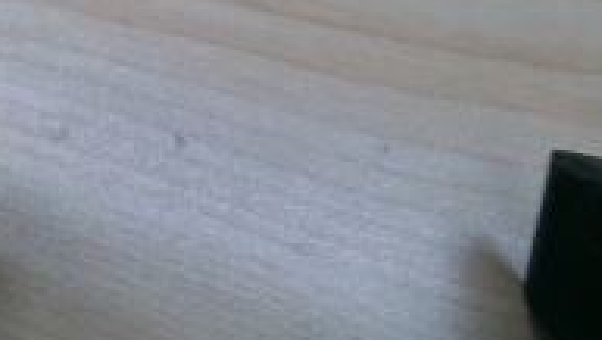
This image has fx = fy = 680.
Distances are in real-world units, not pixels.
### How far is the spot at [129, 204] away from the spot at [469, 251]? Use a full sentence.
Taking depth into account, the spot at [129, 204] and the spot at [469, 251] are 5.4 cm apart.

### I want to know how far the spot at [151, 170] is from the spot at [463, 154]. Use a full sentence.
Taking depth into account, the spot at [151, 170] and the spot at [463, 154] are 5.2 cm apart.

### What's the z-distance of the spot at [469, 251] from the camera? Use a full sentence.
From the lens, the spot at [469, 251] is about 11.1 cm away.

### How far from the camera would you say the spot at [151, 170] is? Use a full sentence.
The spot at [151, 170] appears at a camera distance of 10.9 cm.

### The spot at [463, 154] is less than 7 cm from camera, true? Write 1 for yes and 0 for no.
0

### is the camera less than 20 cm away from the spot at [129, 204]
Write 1 for yes and 0 for no.
1

### Tell me how far into the scene the spot at [316, 35] sits, measured from the camera. Use a full sentence.
The spot at [316, 35] is at a depth of 12.5 cm.

### Depth reading at the spot at [141, 32]? Use a full sentence.
Relative to the camera, the spot at [141, 32] sits at a depth of 12.0 cm.

